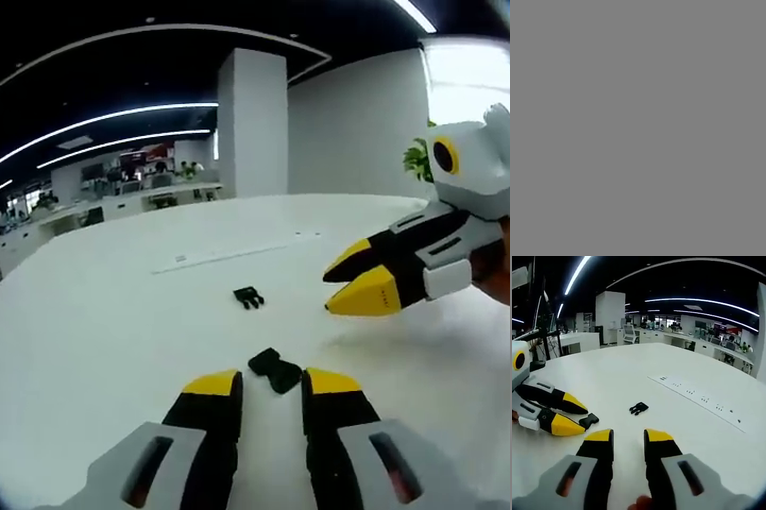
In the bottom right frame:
The long white socket strip at pixel (698, 398) closer than 12 cm to the lens? Answer: No
Which is nearer to the camera, would you say: pixel (649, 401) or pixel (677, 344)? Answer: Pixel (649, 401)
Verify: pixel (673, 296) has smaller depth from the camera than pixel (592, 322). Answer: Yes
How far from the long white socket strip at pixel (698, 398) is pixel (649, 401)? Answer: 11.9 cm
What's the depth of pixel (606, 400) in this frame? Answer: 21.1 cm
What's the spatial distance between pixel (599, 417) and pixel (592, 322)? Answer: 573.9 cm
What's the range from the camera to pixel (599, 417)? Answer: 17.0 cm
